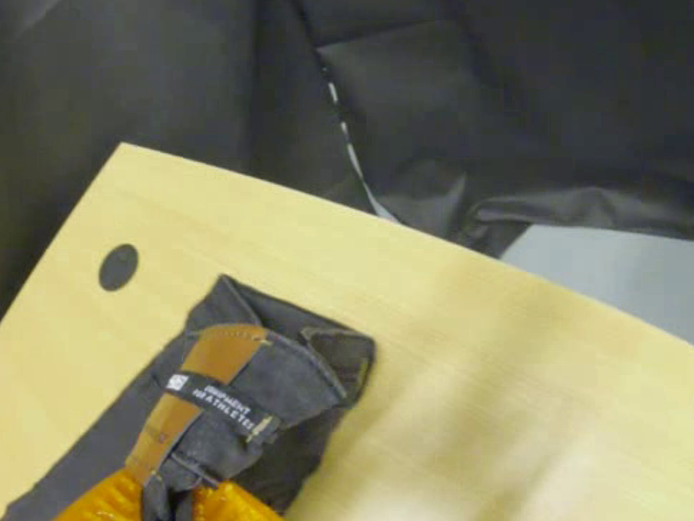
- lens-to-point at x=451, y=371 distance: 0.283 m
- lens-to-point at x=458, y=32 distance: 0.696 m
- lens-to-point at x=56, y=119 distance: 0.450 m
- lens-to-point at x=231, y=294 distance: 0.355 m
